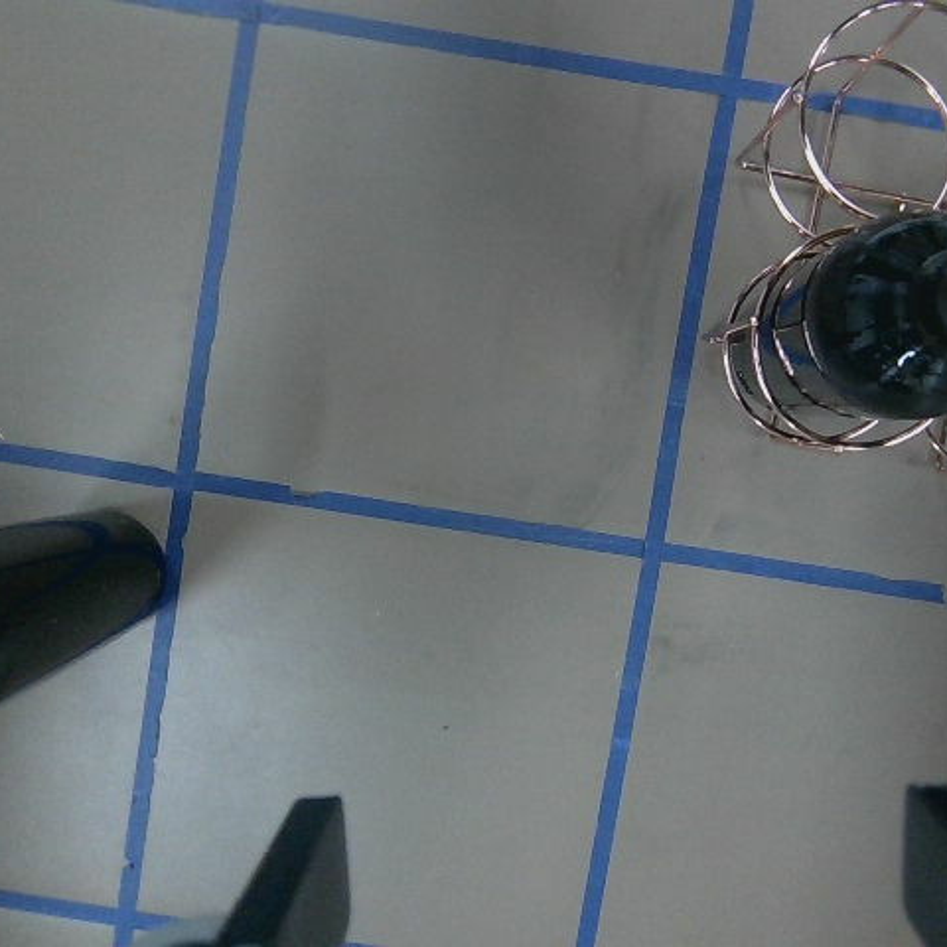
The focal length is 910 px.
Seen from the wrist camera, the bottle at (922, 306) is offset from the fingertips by 103 mm to the right.
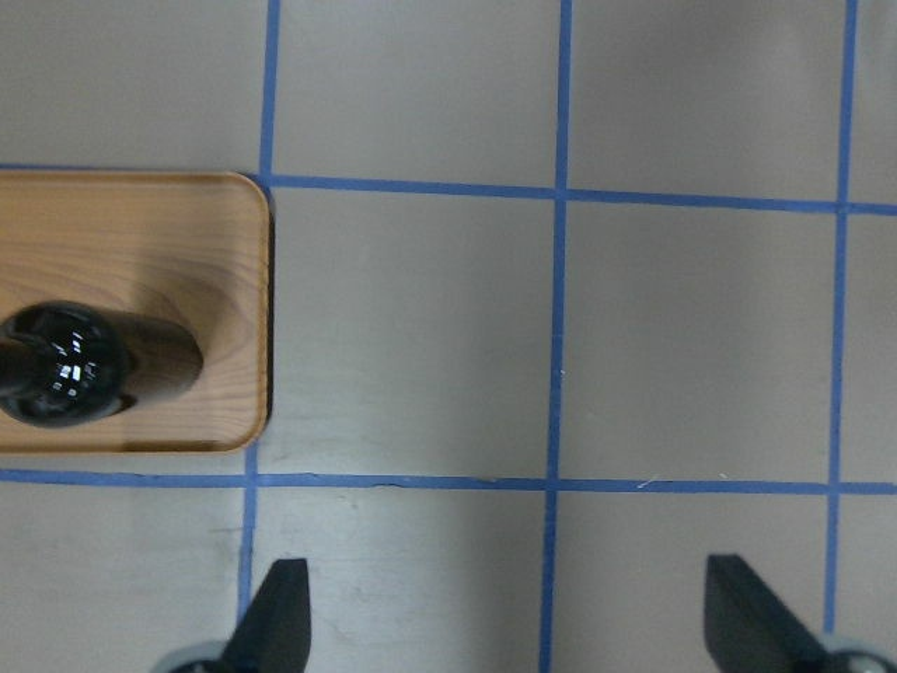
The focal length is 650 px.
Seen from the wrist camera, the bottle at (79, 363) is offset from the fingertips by 221 mm to the left.
